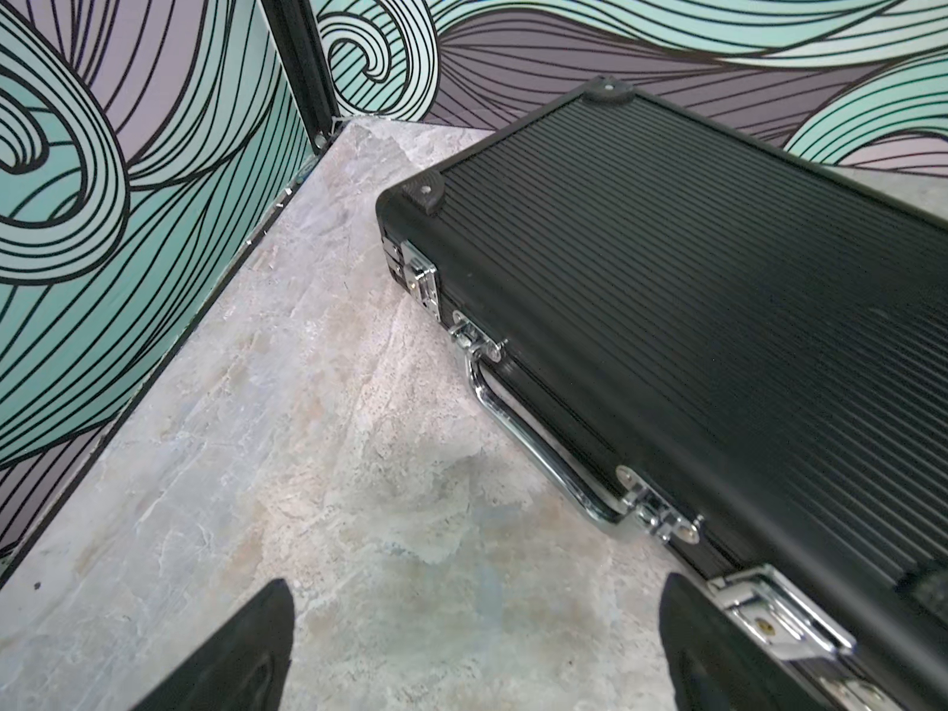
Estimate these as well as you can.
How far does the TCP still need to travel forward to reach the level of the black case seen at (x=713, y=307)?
10.5 centimeters
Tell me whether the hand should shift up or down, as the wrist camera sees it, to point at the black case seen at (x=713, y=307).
Up
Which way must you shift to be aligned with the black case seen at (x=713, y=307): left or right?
Right
